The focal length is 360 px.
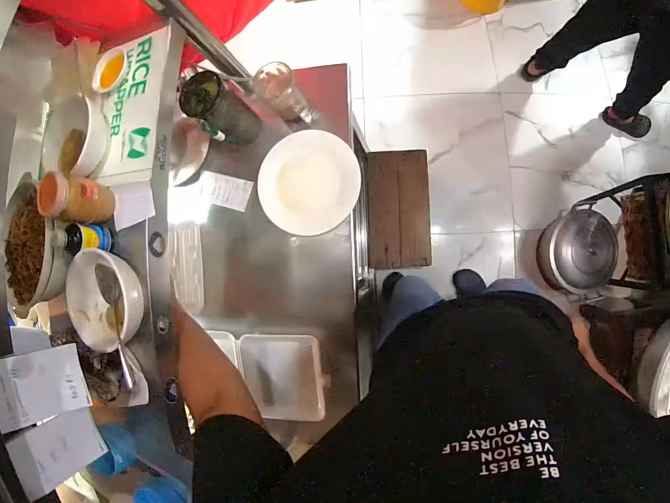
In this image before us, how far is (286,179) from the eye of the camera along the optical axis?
67.5 centimetres

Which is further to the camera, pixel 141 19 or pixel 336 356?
pixel 336 356

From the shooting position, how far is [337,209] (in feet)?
2.216

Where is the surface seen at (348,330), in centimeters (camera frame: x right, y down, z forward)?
(2.4, 15.1, 68.3)

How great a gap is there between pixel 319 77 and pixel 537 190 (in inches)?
39.38

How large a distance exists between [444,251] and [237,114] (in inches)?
40.01

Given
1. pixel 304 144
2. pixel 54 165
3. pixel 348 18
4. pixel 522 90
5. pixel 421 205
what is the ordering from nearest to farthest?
1. pixel 54 165
2. pixel 304 144
3. pixel 421 205
4. pixel 522 90
5. pixel 348 18

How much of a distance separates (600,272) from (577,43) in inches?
34.75

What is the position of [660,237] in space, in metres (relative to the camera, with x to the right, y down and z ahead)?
(0.988, -0.006, 0.765)

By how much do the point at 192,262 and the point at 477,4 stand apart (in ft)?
5.209

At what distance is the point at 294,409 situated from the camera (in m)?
0.689

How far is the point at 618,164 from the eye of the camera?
122.8 cm

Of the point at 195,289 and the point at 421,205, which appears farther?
the point at 421,205

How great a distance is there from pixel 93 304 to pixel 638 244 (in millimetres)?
1426

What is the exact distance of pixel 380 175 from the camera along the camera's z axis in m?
1.150

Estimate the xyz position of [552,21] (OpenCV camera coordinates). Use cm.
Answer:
(107.7, -111.0, 126.7)

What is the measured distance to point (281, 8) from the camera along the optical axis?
4.967 feet

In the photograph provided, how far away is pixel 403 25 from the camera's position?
141.8cm

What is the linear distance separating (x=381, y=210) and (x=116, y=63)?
905 millimetres

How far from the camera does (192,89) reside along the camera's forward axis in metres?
0.528

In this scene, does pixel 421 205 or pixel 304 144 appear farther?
pixel 421 205

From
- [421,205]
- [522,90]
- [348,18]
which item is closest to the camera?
[421,205]

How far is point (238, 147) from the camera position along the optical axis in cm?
70.9
